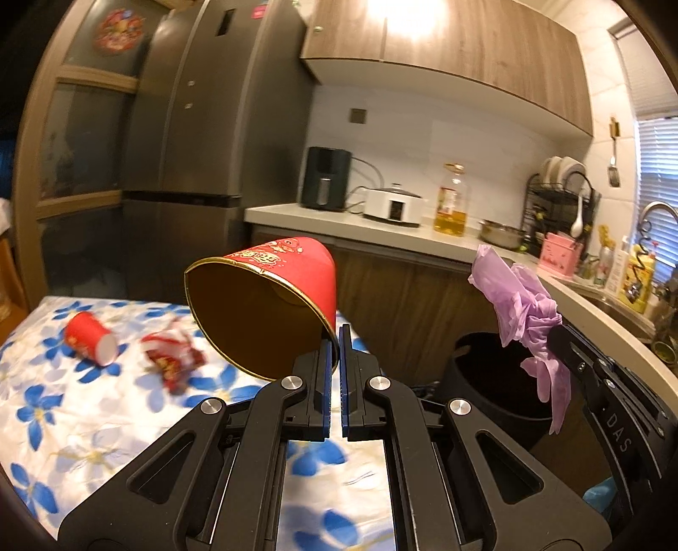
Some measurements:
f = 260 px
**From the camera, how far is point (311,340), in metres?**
Depth: 0.155 m.

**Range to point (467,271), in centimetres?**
Point (467,271) sits about 83.5 cm away.

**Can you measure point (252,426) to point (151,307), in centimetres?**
The distance is about 51.6 cm.

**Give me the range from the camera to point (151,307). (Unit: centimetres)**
The camera is 42.9 cm from point (151,307).

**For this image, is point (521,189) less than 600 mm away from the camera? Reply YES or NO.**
NO

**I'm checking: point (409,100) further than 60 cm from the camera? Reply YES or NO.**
YES

